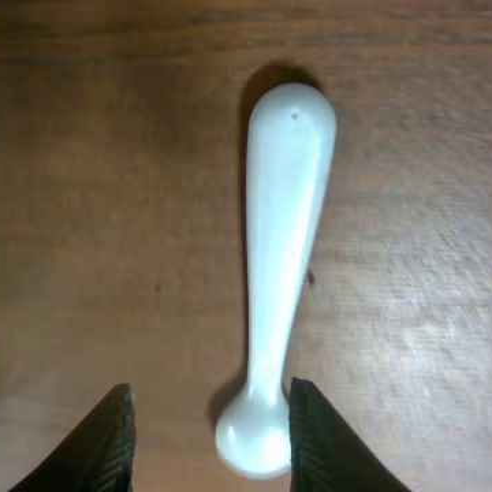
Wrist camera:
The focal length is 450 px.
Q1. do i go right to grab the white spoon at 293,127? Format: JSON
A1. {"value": true}

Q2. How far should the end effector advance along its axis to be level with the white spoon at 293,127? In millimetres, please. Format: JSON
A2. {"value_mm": 39}

